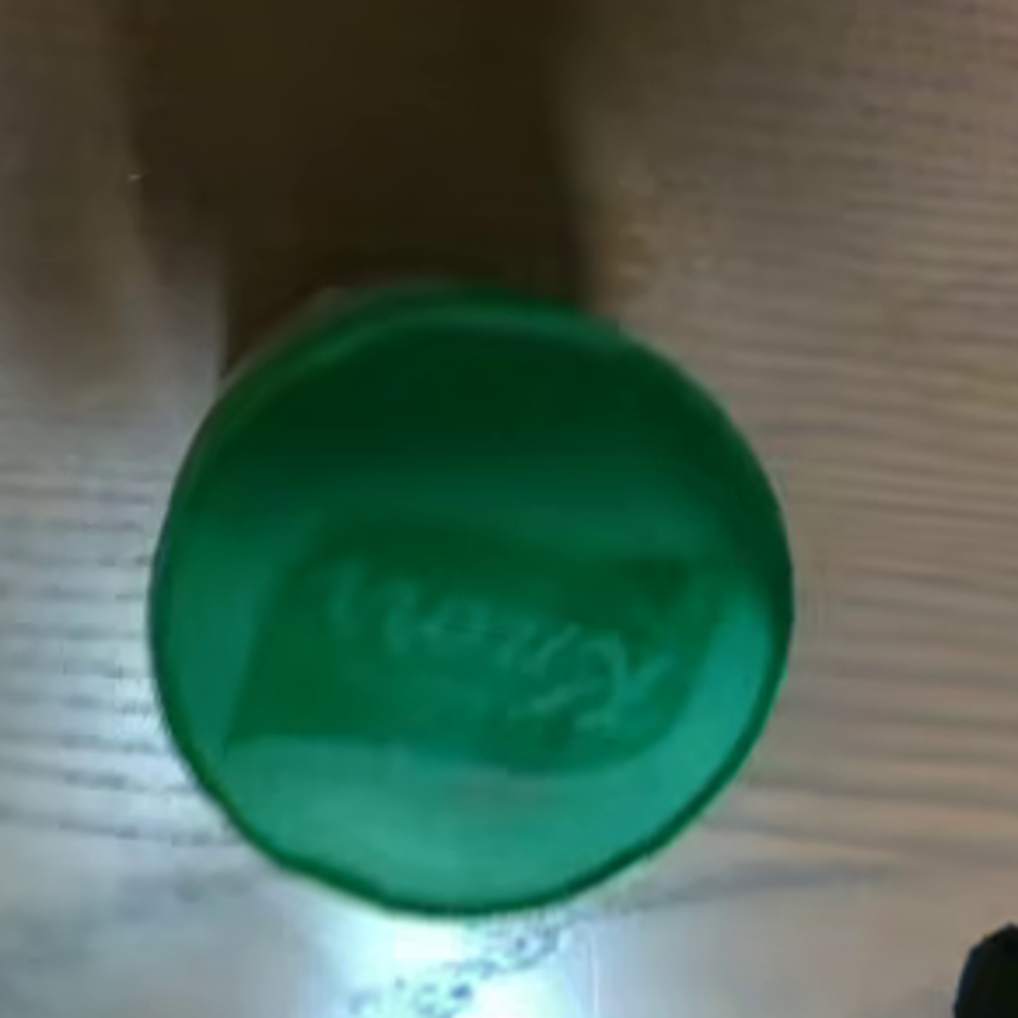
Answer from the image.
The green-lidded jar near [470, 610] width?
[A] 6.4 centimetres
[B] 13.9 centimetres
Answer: [A] 6.4 centimetres
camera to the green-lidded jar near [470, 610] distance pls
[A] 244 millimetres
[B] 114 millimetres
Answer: [B] 114 millimetres
